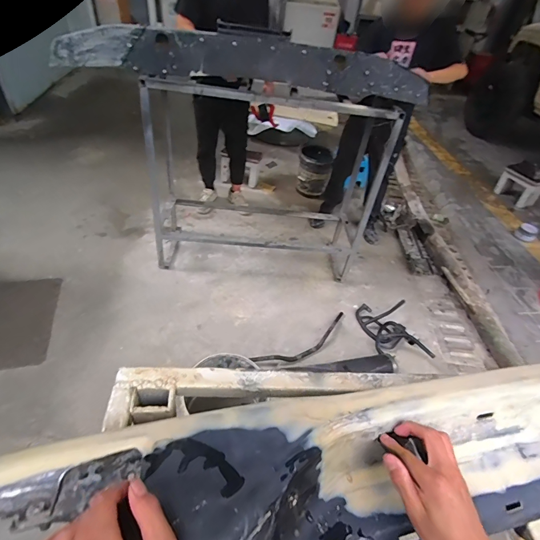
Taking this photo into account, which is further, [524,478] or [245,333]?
[245,333]

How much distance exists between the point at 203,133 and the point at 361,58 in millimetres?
1081

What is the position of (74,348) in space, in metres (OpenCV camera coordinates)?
(-0.924, 0.371, 1.639)

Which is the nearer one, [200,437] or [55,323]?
[200,437]

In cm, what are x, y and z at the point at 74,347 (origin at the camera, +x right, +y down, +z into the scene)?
(-92.5, 36.8, 164.0)

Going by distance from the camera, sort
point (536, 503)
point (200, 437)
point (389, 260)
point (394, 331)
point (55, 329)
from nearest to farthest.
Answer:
1. point (200, 437)
2. point (536, 503)
3. point (55, 329)
4. point (394, 331)
5. point (389, 260)

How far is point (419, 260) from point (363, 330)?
796 mm

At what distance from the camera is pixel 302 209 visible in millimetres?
2698

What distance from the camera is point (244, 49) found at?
1.463 m

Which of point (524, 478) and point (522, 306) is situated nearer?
point (524, 478)

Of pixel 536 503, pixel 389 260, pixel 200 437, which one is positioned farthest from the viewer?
pixel 389 260

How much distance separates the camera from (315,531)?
1.317ft

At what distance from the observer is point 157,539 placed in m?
0.274

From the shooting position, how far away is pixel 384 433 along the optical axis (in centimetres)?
44.6

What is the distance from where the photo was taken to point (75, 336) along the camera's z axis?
1668mm

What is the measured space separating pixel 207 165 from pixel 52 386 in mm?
1626

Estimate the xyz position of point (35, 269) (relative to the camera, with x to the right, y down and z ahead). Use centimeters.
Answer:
(-129.4, -0.2, 191.5)

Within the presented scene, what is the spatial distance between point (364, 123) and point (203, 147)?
1059 mm

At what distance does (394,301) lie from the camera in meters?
2.063

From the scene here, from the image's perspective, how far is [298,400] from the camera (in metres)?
0.466

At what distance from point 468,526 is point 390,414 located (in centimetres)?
13.1

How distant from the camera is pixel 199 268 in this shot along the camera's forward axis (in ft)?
6.842

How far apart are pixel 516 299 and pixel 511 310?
86mm
